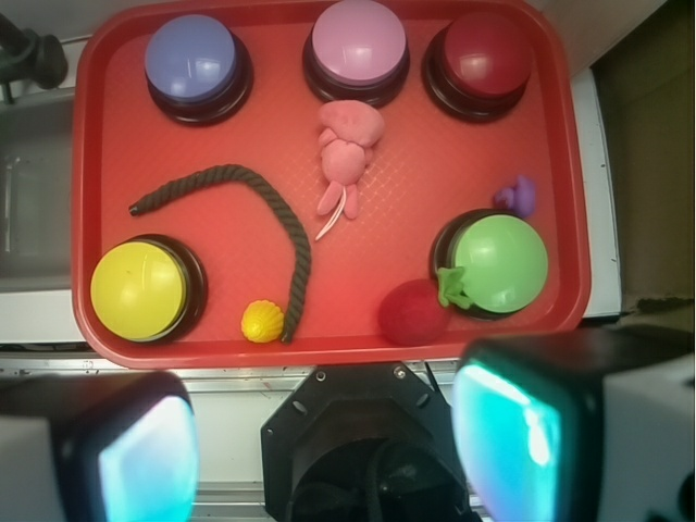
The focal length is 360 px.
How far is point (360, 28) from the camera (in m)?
0.254
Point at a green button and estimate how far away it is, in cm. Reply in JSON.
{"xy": [498, 262], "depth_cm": 24.9}
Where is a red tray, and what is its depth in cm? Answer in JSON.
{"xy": [109, 338], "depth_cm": 26.7}
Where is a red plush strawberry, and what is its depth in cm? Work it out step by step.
Position in the image: (415, 311)
Edges: (378, 312), (449, 312)
Span in the image = 449 - 378 = 71 px
Physical span ≈ 5.0 cm
Depth = focal length × physical span / span in the image = 360 × 5.0 / 71 = 25.4 cm
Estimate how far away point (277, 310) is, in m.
0.268
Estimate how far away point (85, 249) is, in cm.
26.5
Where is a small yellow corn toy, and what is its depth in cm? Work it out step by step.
Position in the image: (262, 320)
Edges: (262, 299), (262, 343)
Span in the image = 343 - 299 = 44 px
Physical span ≈ 3.2 cm
Depth = focal length × physical span / span in the image = 360 × 3.2 / 44 = 26.2 cm
